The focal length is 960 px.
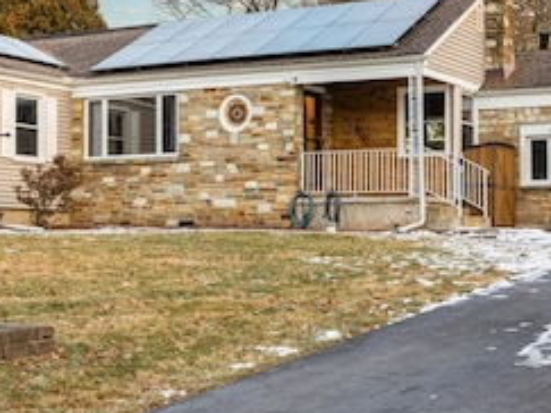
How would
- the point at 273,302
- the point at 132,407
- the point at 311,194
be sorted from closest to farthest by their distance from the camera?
1. the point at 132,407
2. the point at 273,302
3. the point at 311,194

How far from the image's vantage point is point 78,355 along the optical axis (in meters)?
7.38

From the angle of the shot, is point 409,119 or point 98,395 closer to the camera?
point 98,395

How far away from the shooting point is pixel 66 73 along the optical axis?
69.6 ft

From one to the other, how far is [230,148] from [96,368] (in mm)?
12804

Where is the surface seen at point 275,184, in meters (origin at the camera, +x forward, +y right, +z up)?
(19.10, -0.01, 0.42)

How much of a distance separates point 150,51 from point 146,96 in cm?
120

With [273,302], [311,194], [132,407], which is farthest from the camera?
[311,194]

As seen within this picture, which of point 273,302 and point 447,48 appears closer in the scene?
point 273,302

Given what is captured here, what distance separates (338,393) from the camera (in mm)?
6284

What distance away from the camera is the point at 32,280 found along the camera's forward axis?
11049mm

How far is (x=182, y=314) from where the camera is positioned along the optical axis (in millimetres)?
8930

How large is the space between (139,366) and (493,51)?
57.2 ft

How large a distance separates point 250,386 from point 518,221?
52.5ft

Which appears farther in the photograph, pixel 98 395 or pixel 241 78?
pixel 241 78

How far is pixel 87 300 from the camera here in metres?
9.65

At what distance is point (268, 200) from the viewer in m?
19.1

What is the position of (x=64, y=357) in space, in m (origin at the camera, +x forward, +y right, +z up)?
(7.31, -1.63, -1.16)

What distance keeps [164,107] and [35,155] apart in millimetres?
2946

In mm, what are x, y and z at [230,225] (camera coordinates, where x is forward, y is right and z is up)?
(19009, -914, -387)

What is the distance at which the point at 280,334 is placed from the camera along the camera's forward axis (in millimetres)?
8223

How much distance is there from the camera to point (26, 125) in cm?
1971

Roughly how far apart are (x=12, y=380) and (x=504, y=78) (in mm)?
17495
